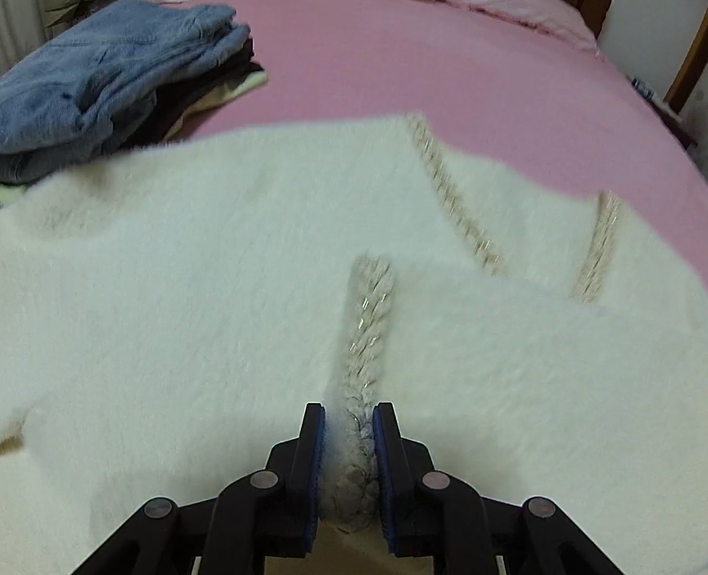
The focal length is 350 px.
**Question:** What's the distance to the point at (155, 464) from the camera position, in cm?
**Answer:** Estimated at 10.1 centimetres.

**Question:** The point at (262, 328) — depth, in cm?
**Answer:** 14.4 centimetres.

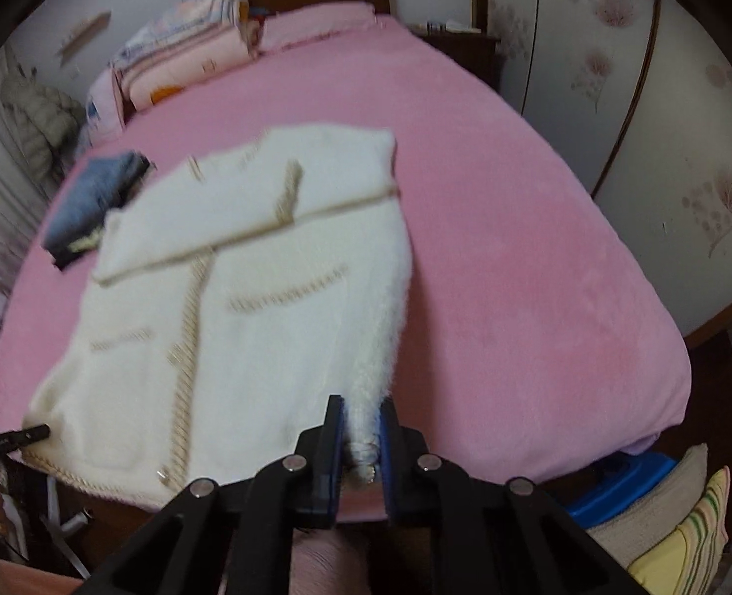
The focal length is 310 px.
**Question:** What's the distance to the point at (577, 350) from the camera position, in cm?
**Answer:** Estimated at 25.6 centimetres.

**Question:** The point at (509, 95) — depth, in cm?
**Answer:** 140.6 centimetres.

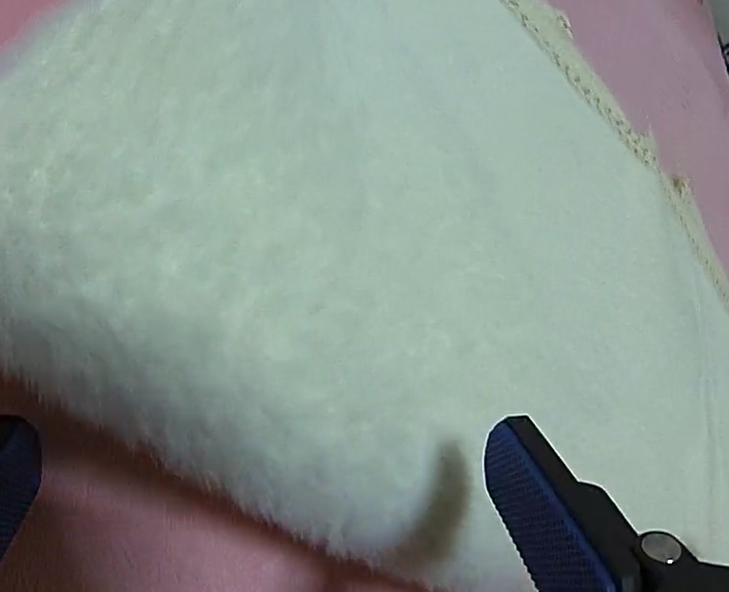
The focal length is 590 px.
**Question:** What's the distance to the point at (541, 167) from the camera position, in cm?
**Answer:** Estimated at 24.4 centimetres.

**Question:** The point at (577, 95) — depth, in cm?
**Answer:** 30.8 centimetres.

